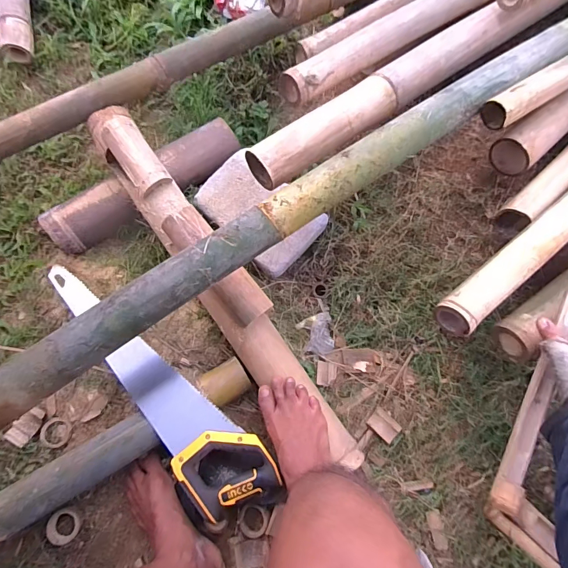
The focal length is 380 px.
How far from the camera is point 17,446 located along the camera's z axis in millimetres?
700

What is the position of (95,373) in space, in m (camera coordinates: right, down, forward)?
(-0.373, 0.178, 0.750)

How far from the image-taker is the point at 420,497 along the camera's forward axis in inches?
28.23

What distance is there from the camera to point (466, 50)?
0.746 metres

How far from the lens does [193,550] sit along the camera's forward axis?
0.591 metres

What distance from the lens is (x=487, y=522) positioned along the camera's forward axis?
0.702 m

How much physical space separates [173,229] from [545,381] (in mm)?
651

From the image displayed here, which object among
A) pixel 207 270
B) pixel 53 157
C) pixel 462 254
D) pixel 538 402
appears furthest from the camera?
pixel 53 157

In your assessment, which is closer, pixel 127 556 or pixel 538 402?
pixel 538 402

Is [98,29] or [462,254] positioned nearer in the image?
[462,254]

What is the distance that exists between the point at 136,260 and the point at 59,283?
14.9 cm

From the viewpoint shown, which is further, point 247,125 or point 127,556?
point 247,125

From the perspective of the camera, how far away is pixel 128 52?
99.6 cm

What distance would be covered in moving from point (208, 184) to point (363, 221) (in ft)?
1.147

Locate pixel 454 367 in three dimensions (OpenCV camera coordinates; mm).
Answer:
(350, 171, 774)

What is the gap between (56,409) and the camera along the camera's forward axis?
2.391 ft

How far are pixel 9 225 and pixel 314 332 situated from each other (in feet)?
2.296

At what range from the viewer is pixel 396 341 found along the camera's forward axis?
79.4 cm

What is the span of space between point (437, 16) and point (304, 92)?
0.330 meters

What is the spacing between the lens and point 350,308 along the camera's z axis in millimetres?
817

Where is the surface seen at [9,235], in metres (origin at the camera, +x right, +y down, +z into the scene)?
(-0.596, -0.105, 0.819)

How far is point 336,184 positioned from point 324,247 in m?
0.293

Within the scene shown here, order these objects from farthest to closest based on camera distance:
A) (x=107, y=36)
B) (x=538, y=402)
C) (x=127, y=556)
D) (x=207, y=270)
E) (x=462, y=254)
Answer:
(x=107, y=36) → (x=462, y=254) → (x=127, y=556) → (x=538, y=402) → (x=207, y=270)
